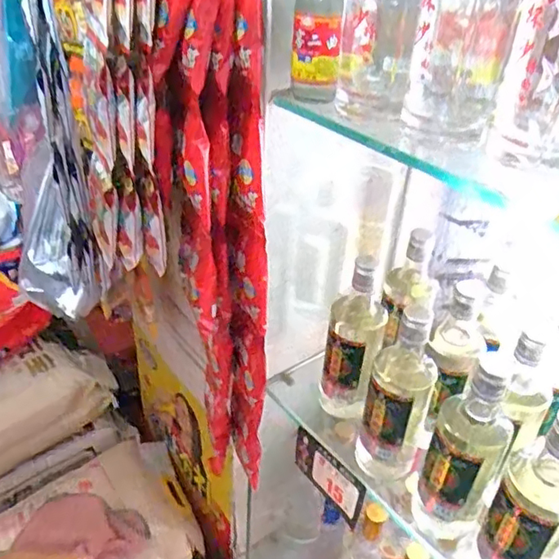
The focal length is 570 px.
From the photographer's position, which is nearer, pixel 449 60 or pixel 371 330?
pixel 449 60

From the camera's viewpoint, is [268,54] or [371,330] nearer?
[268,54]

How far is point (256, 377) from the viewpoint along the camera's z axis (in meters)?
0.668

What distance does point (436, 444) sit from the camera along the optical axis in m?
0.548

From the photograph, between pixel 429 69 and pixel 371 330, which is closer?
pixel 429 69

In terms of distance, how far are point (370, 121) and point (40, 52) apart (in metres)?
0.433

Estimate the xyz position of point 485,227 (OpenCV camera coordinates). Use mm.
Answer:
(248, -63, 684)

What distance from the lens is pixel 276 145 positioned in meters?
0.818

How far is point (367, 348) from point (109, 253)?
12.06 inches

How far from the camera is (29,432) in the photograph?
1.064 metres

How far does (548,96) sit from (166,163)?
337mm

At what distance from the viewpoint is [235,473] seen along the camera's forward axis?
0.925 m

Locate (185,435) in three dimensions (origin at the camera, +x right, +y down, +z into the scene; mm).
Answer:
(-176, 293, 1067)

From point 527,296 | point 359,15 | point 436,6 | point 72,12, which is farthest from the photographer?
point 527,296

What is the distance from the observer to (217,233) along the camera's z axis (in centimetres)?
57.0

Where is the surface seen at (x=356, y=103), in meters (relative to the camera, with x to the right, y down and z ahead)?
(0.068, -0.155, 0.498)

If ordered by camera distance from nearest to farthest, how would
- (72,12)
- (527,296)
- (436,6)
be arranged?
(436,6) → (72,12) → (527,296)

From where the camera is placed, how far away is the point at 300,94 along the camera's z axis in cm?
53.1

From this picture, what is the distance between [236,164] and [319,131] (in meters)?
0.324

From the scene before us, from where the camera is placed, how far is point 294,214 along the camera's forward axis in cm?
79.2

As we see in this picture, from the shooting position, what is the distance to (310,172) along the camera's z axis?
0.881 meters

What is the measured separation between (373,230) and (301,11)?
35.5cm

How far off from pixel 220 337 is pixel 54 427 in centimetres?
59.5
